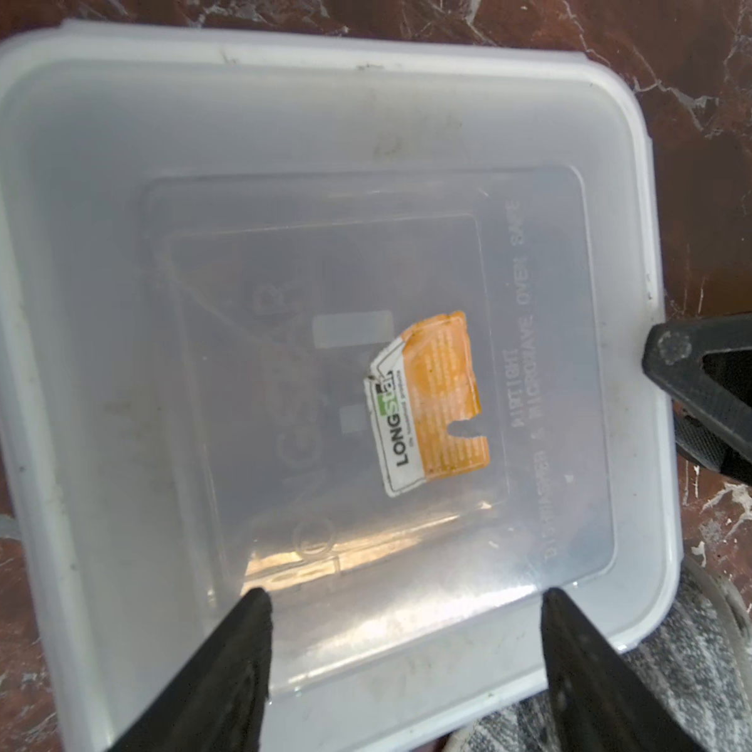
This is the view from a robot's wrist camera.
How far back from the lens is the torn orange sticker?
=> Approximately 144mm
What left/right and up/down correction puts the torn orange sticker dead ahead of the jaws?
=> 2mm right / 4mm up
